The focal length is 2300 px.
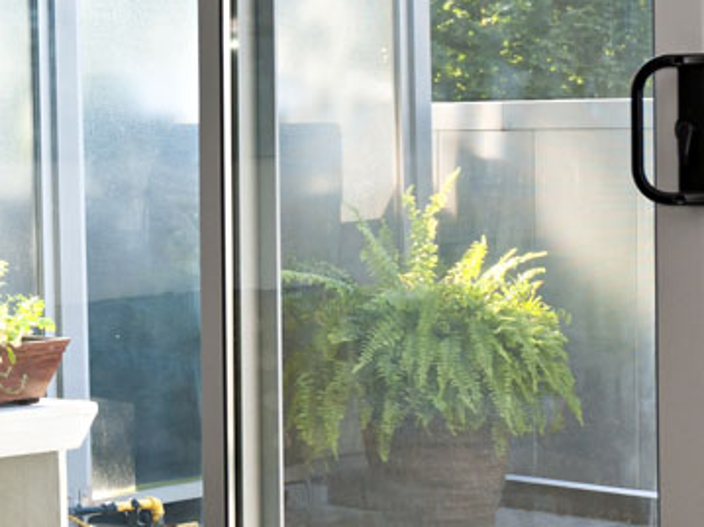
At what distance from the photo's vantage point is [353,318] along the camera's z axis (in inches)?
125

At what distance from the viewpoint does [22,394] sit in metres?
3.56

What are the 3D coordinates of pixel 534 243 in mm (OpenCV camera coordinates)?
(217, -24, 3040)

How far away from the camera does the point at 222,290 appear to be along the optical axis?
329 centimetres

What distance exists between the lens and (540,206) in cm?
303

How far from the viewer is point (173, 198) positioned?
11.1 ft

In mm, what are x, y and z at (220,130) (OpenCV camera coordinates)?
(-182, -186, 3275)

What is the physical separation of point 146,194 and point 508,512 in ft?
2.37

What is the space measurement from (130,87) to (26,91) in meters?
0.20

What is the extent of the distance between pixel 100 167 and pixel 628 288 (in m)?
0.86

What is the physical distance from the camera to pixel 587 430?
3027 millimetres

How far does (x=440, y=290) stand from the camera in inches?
122

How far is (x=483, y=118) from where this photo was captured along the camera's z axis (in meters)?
3.05

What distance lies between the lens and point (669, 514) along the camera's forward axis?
2.95 m

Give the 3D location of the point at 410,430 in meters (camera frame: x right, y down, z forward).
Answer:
(0.07, 0.22, 3.16)
